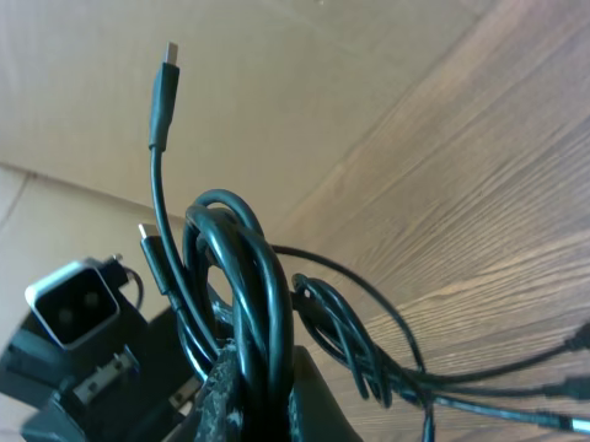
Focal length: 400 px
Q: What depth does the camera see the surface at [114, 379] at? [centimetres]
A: 26.0 centimeters.
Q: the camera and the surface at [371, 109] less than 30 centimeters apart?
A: No.
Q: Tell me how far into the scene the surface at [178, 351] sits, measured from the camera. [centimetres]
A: 28.3 centimeters.
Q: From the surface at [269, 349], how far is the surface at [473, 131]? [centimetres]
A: 55.1 centimeters.
